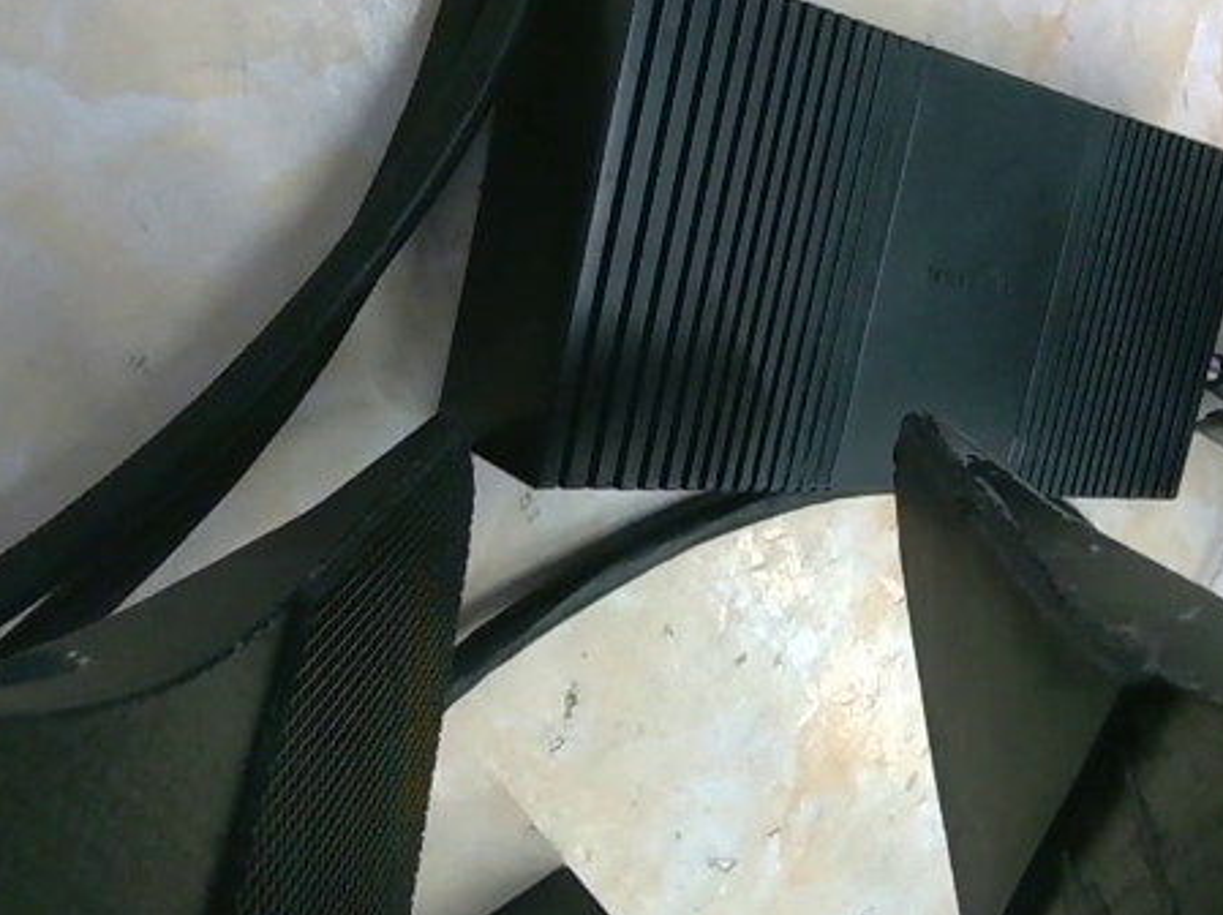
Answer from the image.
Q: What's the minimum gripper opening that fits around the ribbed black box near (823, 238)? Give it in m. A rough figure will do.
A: Approximately 0.06 m.
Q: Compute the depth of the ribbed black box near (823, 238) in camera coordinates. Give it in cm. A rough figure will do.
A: Approximately 16 cm.
